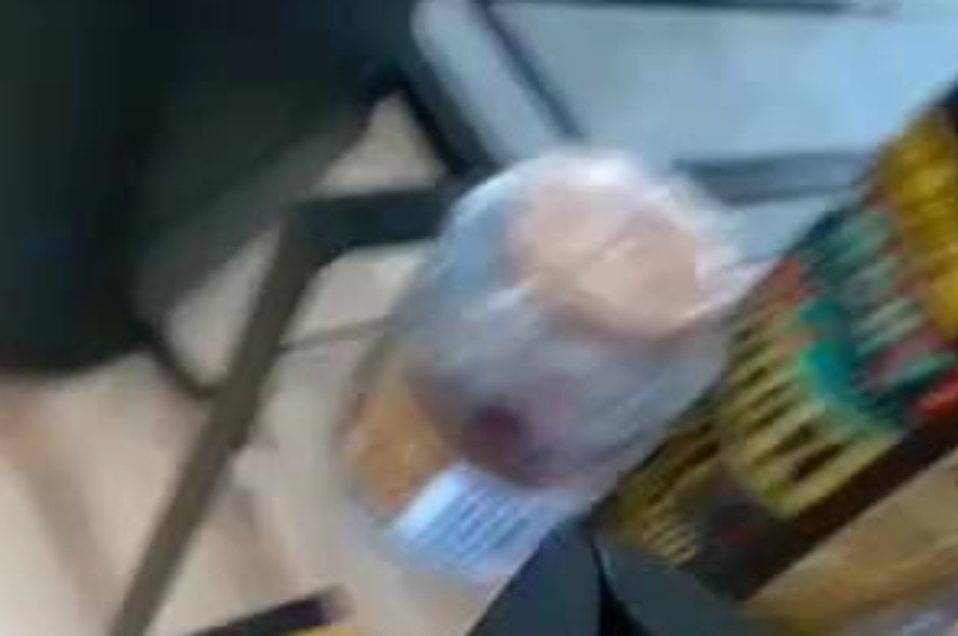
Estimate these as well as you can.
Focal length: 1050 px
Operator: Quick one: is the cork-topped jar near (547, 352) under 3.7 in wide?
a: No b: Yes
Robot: b: Yes
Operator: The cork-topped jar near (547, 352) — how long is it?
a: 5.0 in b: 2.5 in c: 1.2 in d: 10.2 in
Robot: b: 2.5 in
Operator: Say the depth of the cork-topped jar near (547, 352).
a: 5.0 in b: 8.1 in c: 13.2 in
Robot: a: 5.0 in
